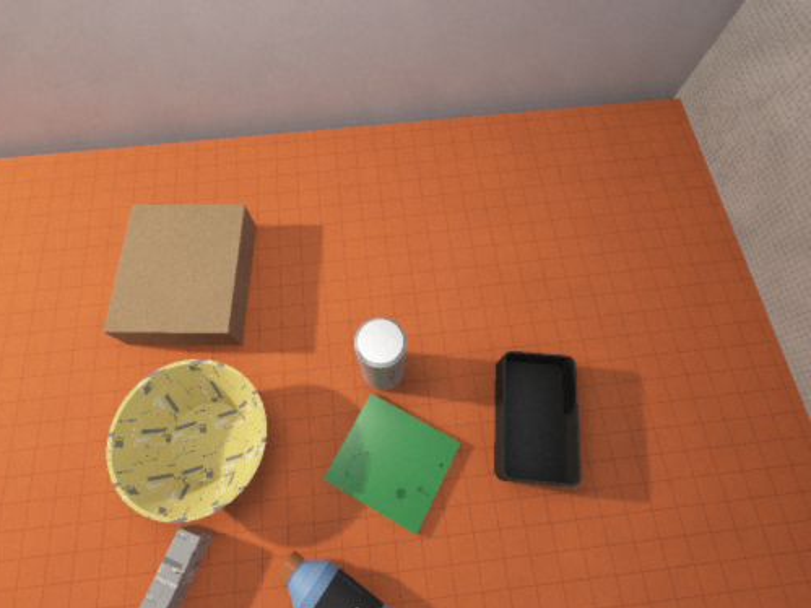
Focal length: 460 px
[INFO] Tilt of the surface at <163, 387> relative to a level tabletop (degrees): 62
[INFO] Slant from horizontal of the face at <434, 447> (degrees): 0
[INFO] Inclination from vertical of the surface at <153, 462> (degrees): 29
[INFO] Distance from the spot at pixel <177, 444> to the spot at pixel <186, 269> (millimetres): 212
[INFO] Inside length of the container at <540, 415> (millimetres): 141
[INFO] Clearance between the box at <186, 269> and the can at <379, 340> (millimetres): 158
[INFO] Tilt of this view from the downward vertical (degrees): 21
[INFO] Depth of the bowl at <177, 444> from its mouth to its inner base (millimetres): 63
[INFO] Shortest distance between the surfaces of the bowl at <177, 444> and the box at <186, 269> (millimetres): 36
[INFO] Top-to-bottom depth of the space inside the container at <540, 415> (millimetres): 41
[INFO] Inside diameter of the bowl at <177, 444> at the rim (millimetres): 160
